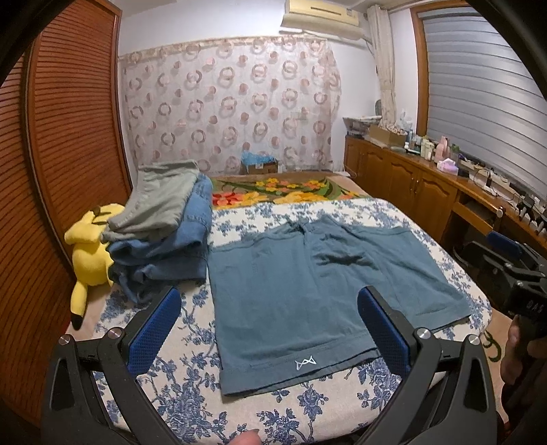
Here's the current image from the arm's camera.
Tell me how far into the scene the bed @ (x=191, y=387) sits, measured from the camera. Answer in m. Just the number. Answer: 0.17
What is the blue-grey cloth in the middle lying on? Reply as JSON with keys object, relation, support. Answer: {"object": "blue-grey cloth", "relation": "on", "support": "bed with floral sheet"}
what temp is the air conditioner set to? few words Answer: Can't tell from the photo.
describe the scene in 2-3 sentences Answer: A bedroom with a bed covered in a blue-and-white floral sheet, with a rumpled blue-grey cloth spread over it. Wooden cabinets and a counter with small items run along the right, and a patterned curtain hangs at the back under an air conditioner. Black gripper parts show at the left, right and bottom edges.
